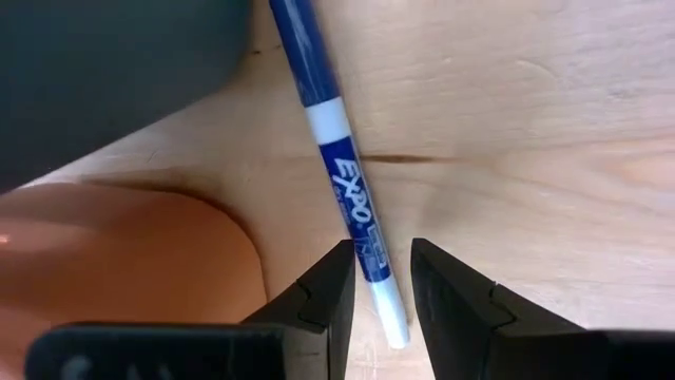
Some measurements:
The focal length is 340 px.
**Relative to where the hand is now, is the blue marker near (293, 19) left or right?**
Left

**In the wrist camera's image, what's the vertical gap between the blue marker near (293, 19) and the gripper's pointing direction, in cm? No need to be exact.**
7 centimeters up

**How far from the camera would you say the blue marker near (293, 19) is, in cm? No need to be exact.**
~9 centimeters

